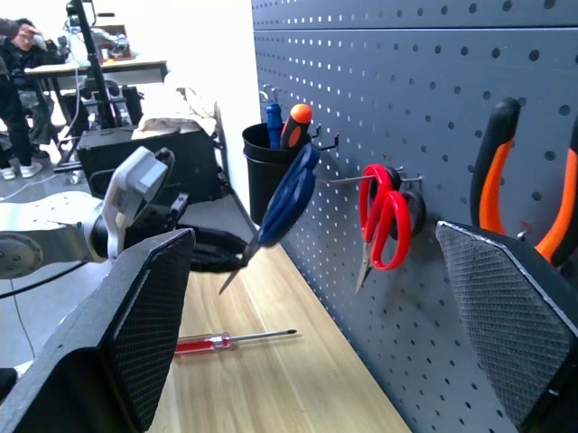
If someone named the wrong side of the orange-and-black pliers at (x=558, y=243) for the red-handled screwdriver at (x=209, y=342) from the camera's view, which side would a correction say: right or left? left
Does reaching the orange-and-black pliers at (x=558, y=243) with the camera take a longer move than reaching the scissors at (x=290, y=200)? no
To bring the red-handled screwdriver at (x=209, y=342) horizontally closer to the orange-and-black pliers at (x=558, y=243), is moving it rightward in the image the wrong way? no
